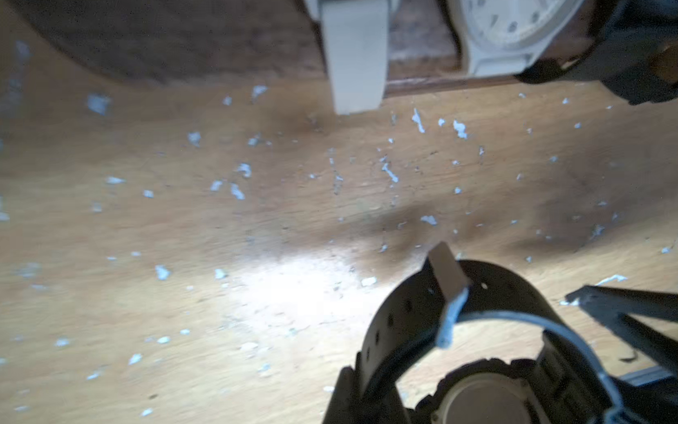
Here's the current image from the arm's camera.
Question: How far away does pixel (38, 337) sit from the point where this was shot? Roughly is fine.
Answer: 6 inches

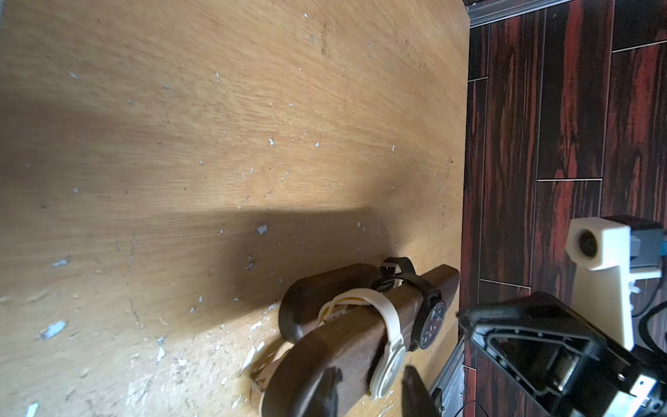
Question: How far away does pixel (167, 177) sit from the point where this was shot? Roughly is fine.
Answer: 6 inches

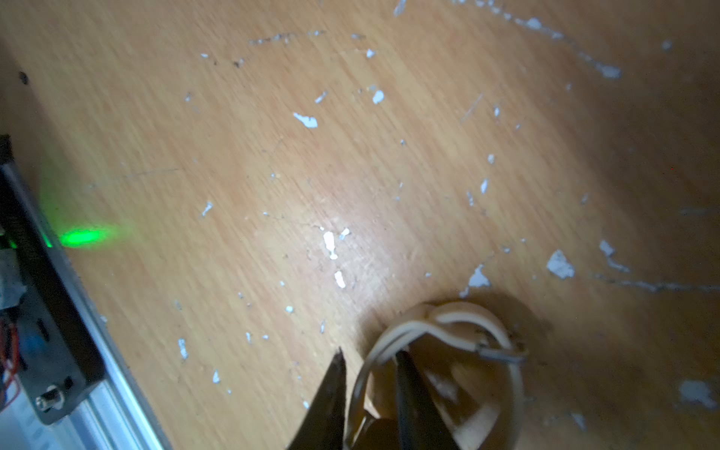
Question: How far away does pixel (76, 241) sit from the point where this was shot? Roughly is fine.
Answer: 6 inches

